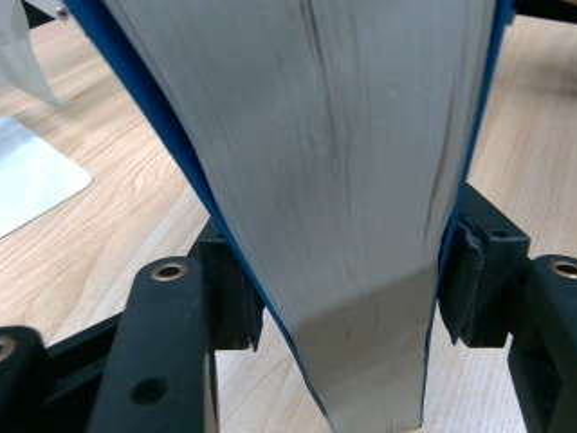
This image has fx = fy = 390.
Of pixel (x=491, y=291) and pixel (x=33, y=271), which lies nearer to the camera?
Pixel (x=491, y=291)
Of pixel (x=103, y=123) and pixel (x=336, y=161), which lies nearer to the camera?
Pixel (x=336, y=161)
Of pixel (x=92, y=249) and pixel (x=82, y=132), which lies nearer to the camera?
Pixel (x=92, y=249)
Compute the depth of pixel (x=343, y=233) in camera coordinates.
About 2.8 inches
Tell me how far it is between pixel (x=33, y=271) and pixel (x=343, y=233).
About 8.7 inches
